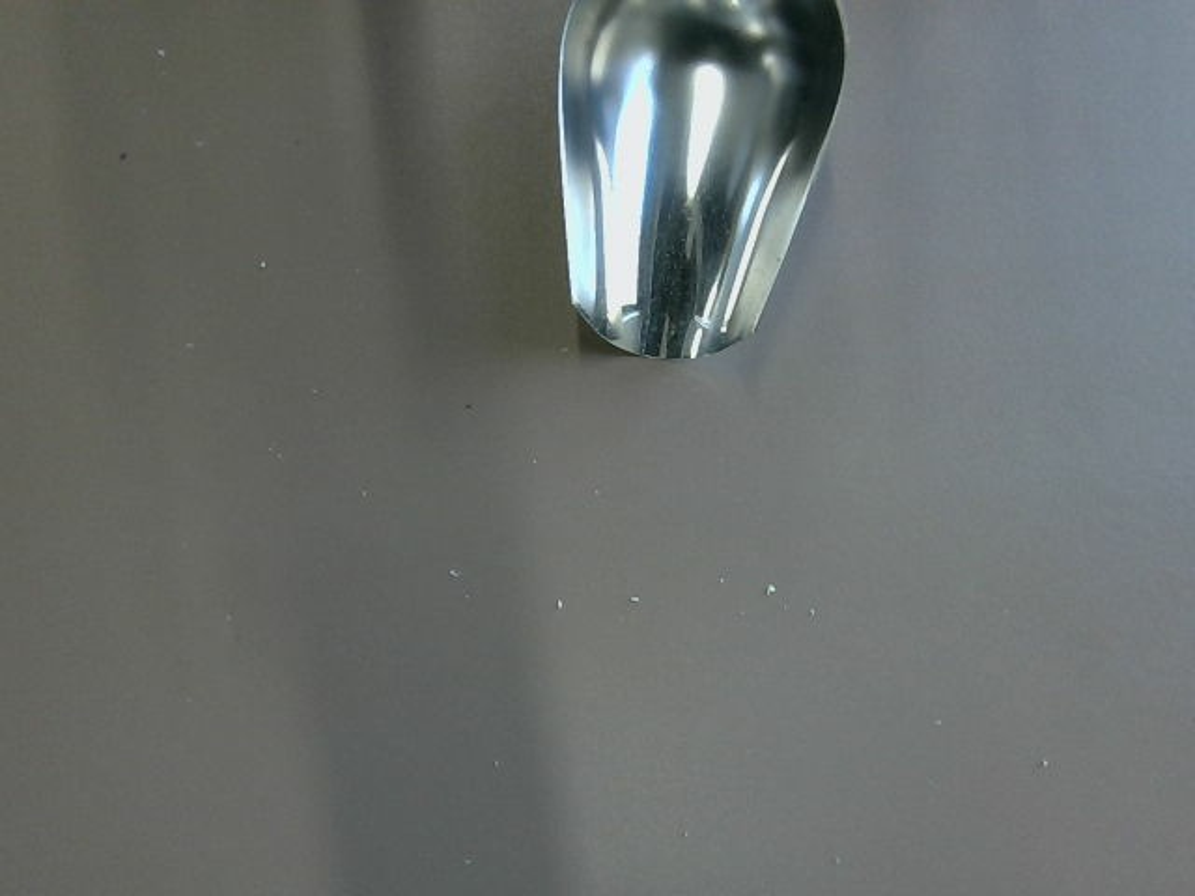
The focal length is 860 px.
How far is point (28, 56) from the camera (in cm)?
34.0
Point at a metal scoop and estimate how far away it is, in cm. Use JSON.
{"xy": [699, 103], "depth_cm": 30.7}
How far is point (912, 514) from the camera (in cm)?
32.7
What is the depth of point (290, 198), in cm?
33.6
